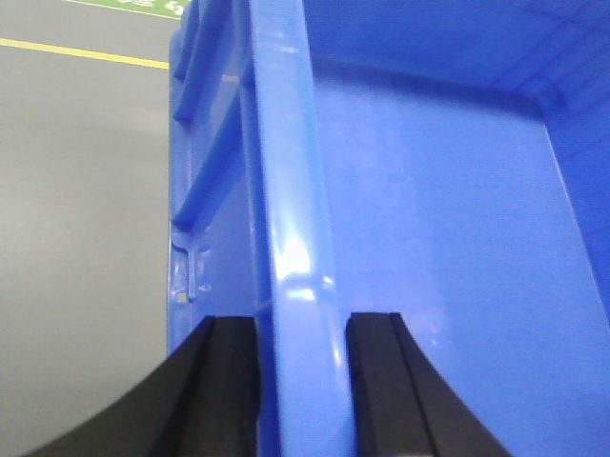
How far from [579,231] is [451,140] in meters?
0.127

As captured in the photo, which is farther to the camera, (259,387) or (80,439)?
(259,387)

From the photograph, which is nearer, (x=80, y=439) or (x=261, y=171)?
(x=80, y=439)

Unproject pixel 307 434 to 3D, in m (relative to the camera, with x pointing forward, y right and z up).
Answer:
(0.089, 0.002, -0.043)

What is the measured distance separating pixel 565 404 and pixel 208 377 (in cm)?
33.0

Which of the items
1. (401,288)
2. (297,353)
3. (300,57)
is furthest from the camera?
(401,288)

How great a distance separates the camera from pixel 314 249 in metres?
0.110

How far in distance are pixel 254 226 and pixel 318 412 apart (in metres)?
0.047

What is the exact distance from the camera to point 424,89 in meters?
0.367

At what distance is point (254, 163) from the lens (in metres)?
0.120

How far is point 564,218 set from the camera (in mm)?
377

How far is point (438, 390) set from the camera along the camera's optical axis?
0.081 meters

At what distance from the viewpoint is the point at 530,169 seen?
0.385 meters

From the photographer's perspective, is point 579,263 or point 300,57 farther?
point 579,263

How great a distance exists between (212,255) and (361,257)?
0.106 metres

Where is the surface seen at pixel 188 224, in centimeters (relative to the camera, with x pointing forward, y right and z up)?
(29.6, -6.7, -1.0)

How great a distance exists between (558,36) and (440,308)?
227 mm

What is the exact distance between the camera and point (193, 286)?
297 millimetres

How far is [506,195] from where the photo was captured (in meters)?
0.356

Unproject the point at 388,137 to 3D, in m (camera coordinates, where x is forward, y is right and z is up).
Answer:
(0.335, 0.067, 0.050)

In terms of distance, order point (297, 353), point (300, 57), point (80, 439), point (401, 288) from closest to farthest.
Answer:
point (80, 439) → point (297, 353) → point (300, 57) → point (401, 288)

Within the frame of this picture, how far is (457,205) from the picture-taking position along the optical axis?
0.339 meters

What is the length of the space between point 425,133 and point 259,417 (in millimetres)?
288
